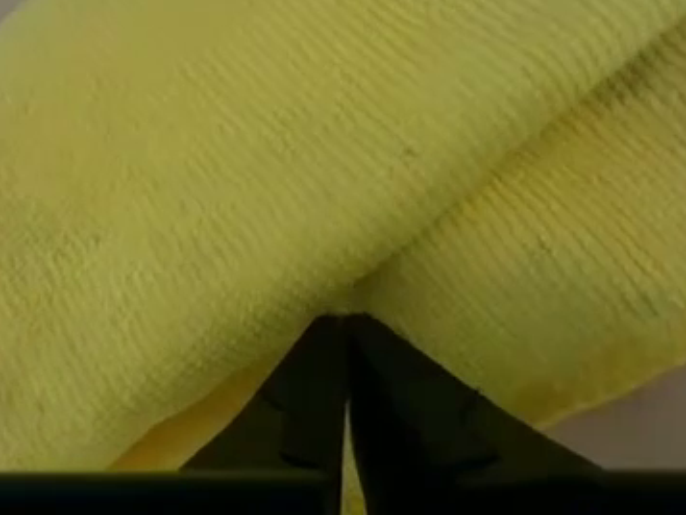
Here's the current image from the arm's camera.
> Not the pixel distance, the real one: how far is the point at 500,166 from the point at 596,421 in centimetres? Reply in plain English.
Estimated: 4.2 cm.
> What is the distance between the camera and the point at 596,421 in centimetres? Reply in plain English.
Looks like 10.0 cm.
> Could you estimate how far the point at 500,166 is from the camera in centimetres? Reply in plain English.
Somewhere near 9.9 cm.
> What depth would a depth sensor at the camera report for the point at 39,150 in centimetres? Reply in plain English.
Its depth is about 10.8 cm.
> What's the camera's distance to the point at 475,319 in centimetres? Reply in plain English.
10.1 cm.
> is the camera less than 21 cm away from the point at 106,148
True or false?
True.
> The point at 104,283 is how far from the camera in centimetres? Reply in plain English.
10.5 cm, roughly.
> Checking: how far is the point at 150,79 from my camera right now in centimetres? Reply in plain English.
10.5 cm from the camera.
